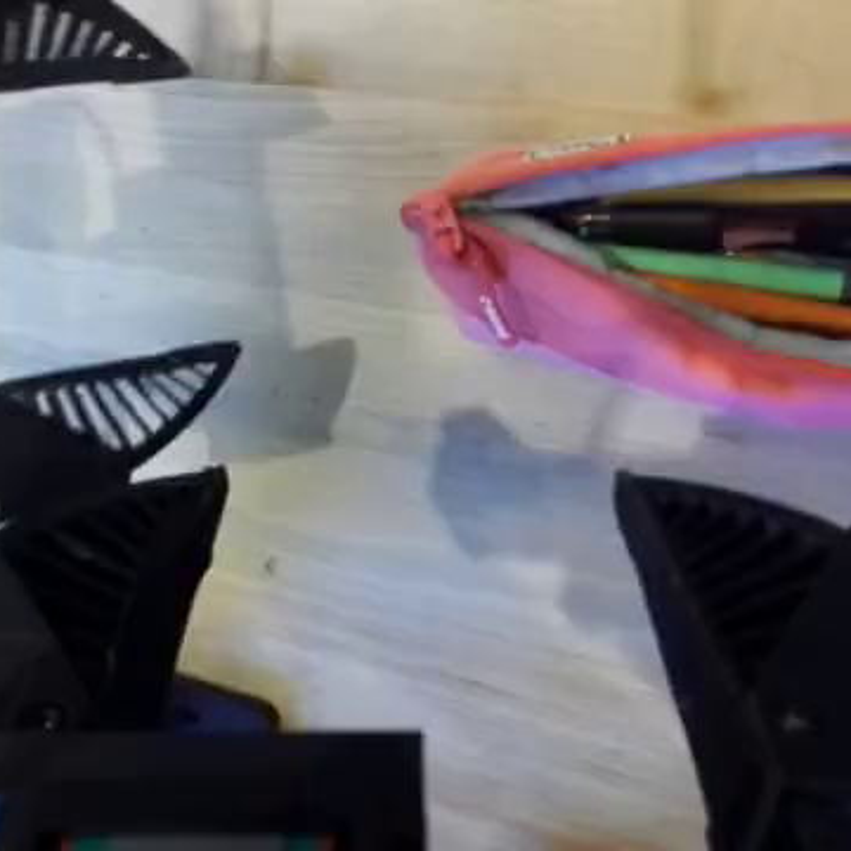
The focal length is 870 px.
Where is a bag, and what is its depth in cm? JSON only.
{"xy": [547, 299], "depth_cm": 28.5}
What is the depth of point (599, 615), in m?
0.364
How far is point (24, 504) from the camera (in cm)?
26.4
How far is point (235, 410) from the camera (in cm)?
41.5
